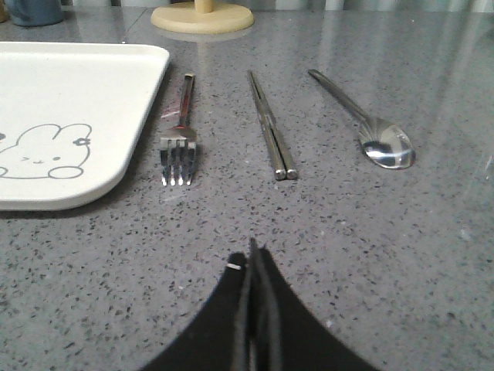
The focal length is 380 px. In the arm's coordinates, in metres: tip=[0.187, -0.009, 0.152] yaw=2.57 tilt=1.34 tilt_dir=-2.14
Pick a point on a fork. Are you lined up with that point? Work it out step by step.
Fork: pixel (179, 135)
Spot straight below the gripper: (257, 365)
Offset right in the picture ≈ -0.046 m
Offset up in the picture ≈ 0.143 m
Picture right, in the arm's axes = (cos(yaw), sin(yaw)) = (cos(2.57), sin(2.57)) = (-0.841, 0.541)
Picture up, in the arm's axes = (-sin(yaw), cos(yaw)) = (-0.541, -0.841)
Move = offset right * picture right + offset up * picture up = -0.046 * (-0.841, 0.541) + 0.143 * (-0.541, -0.841) = (-0.039, -0.145) m
Goal = tip + move = (0.187, -0.009) + (-0.039, -0.145) = (0.148, -0.154) m
Length of the move = sqrt((-0.039)^2 + (-0.145)^2) = 0.150 m
Lined up (within 0.02 m)? 0.150 >= 0.02, so no
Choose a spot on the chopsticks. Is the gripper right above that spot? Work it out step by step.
Chopsticks: pixel (270, 127)
Spot straight below the gripper: (257, 365)
Offset right in the picture ≈ 0.015 m
Offset up in the picture ≈ 0.181 m
Picture right, in the arm's axes = (cos(yaw), sin(yaw)) = (cos(2.57), sin(2.57)) = (-0.841, 0.541)
Picture up, in the arm's axes = (-sin(yaw), cos(yaw)) = (-0.541, -0.841)
Move = offset right * picture right + offset up * picture up = 0.015 * (-0.841, 0.541) + 0.181 * (-0.541, -0.841) = (-0.111, -0.144) m
Goal = tip + move = (0.187, -0.009) + (-0.111, -0.144) = (0.076, -0.153) m
Length of the move = sqrt((-0.111)^2 + (-0.144)^2) = 0.182 m
Lined up (within 0.02 m)? 0.182 >= 0.02, so no
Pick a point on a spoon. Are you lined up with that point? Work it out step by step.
Spoon: pixel (367, 124)
Spot straight below the gripper: (257, 365)
Offset right in the picture ≈ 0.089 m
Offset up in the picture ≈ 0.186 m
Picture right, in the arm's axes = (cos(yaw), sin(yaw)) = (cos(2.57), sin(2.57)) = (-0.841, 0.541)
Picture up, in the arm's axes = (-sin(yaw), cos(yaw)) = (-0.541, -0.841)
Move = offset right * picture right + offset up * picture up = 0.089 * (-0.841, 0.541) + 0.186 * (-0.541, -0.841) = (-0.175, -0.108) m
Goal = tip + move = (0.187, -0.009) + (-0.175, -0.108) = (0.012, -0.117) m
Length of the move = sqrt((-0.175)^2 + (-0.108)^2) = 0.206 m
Lined up (within 0.02 m)? 0.206 >= 0.02, so no
